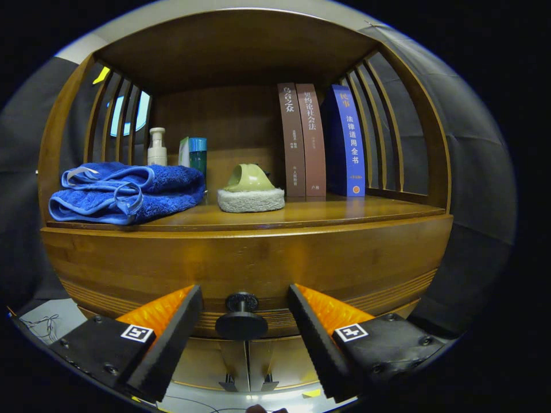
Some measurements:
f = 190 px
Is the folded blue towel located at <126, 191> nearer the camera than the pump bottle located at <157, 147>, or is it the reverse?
folded blue towel
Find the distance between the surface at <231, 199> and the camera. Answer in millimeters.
187
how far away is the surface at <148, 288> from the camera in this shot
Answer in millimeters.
120
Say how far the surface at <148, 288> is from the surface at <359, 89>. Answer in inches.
21.7
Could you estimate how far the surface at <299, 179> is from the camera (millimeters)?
335
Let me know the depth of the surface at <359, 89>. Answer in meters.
0.328
